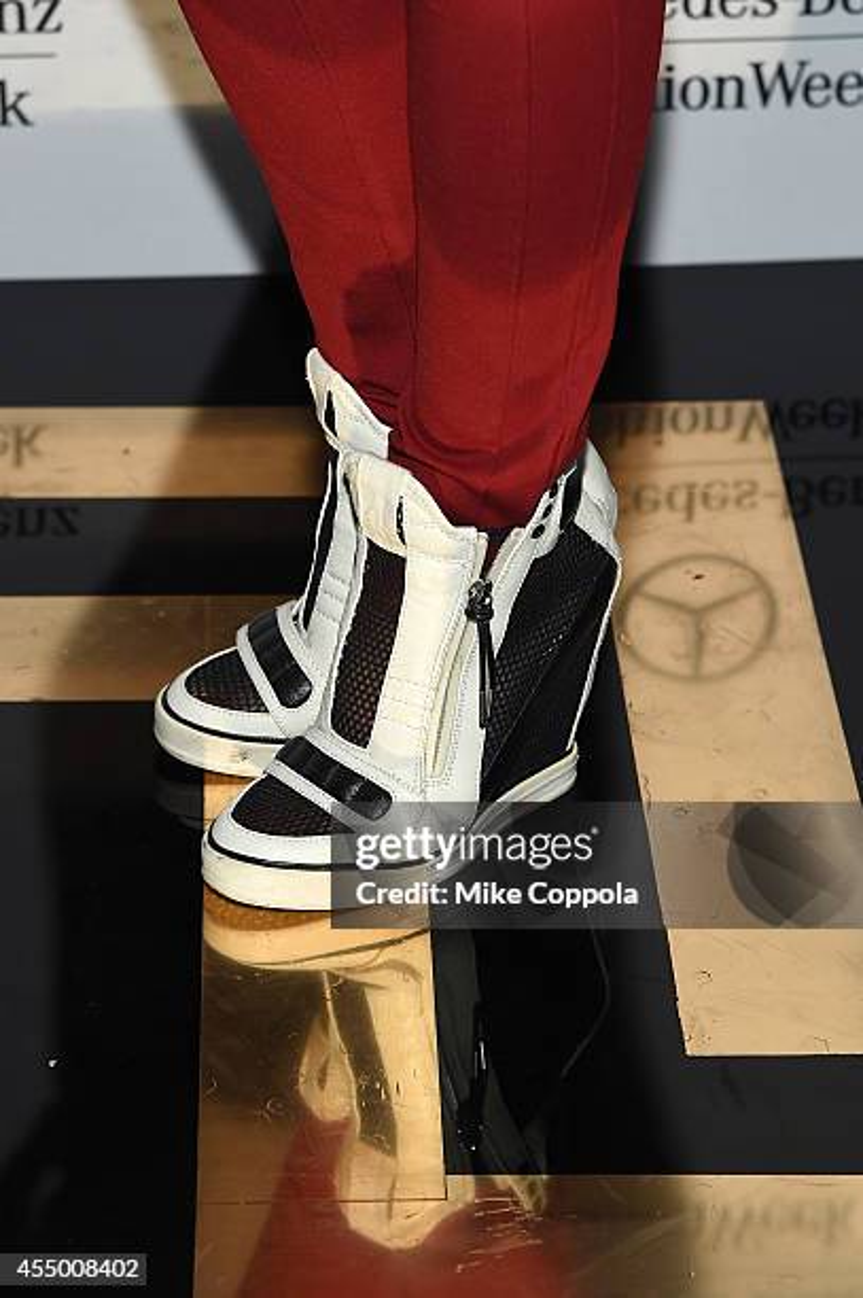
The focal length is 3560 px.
<question>how long the white and black high-top sneaker at (433, 683) is? No need to be exact. Spell it out.</question>
<answer>one foot</answer>
